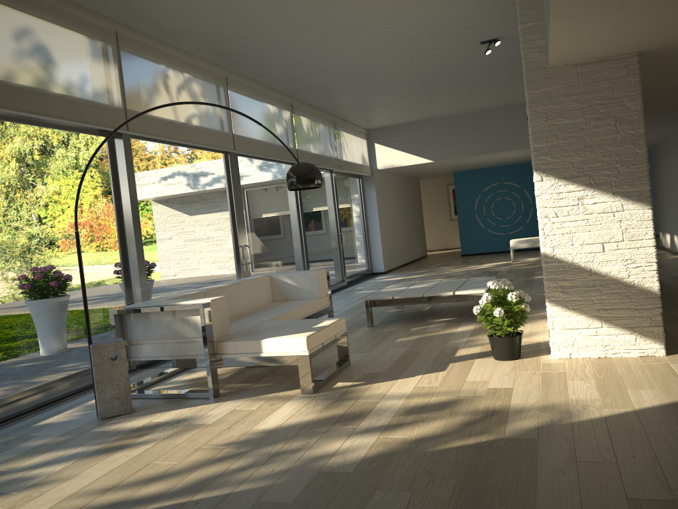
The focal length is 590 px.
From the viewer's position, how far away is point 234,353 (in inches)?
156

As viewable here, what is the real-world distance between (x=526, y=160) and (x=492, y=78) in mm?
5653

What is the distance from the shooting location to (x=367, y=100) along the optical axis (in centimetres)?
943

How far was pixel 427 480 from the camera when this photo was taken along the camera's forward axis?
2347 millimetres

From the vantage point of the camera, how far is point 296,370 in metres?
4.51

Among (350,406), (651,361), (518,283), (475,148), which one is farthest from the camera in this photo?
(475,148)

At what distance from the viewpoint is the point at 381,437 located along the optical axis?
2.89 meters

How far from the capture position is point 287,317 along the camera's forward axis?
512 cm

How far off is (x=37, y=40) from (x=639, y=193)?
4.34m

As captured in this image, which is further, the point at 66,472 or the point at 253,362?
the point at 253,362

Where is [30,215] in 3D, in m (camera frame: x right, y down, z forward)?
(-2.26, -0.23, 4.30)

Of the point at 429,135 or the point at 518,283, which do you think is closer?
the point at 518,283

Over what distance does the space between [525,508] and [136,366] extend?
9.97 feet

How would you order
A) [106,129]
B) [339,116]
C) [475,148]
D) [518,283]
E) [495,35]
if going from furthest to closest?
[475,148], [339,116], [518,283], [495,35], [106,129]

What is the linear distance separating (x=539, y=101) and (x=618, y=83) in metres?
0.48

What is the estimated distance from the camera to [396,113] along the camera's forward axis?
10.8m

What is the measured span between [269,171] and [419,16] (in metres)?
2.99

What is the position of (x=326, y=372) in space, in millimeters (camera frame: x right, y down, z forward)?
(-92, 892, 4163)

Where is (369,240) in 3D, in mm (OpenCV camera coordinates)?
(638, -127, 12436)

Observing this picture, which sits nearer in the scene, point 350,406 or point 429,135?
point 350,406

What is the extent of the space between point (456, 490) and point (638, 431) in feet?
3.19

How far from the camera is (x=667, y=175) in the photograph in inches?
402

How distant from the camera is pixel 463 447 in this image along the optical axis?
8.68 ft
